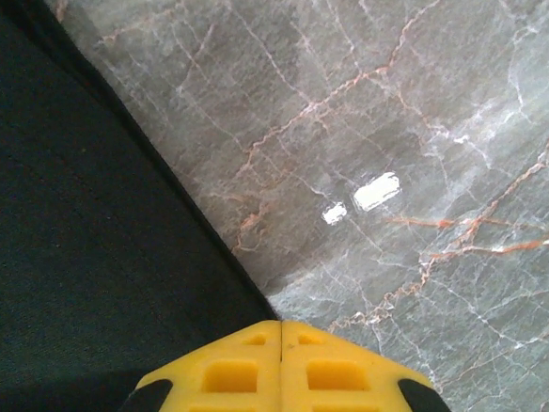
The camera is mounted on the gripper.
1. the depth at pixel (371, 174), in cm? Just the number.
10.1
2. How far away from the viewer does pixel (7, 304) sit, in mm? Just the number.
100
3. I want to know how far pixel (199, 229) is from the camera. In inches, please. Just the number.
3.9
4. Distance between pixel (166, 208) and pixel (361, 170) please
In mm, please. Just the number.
53
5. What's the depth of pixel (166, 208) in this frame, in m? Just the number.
0.096
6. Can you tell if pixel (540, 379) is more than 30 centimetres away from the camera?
no
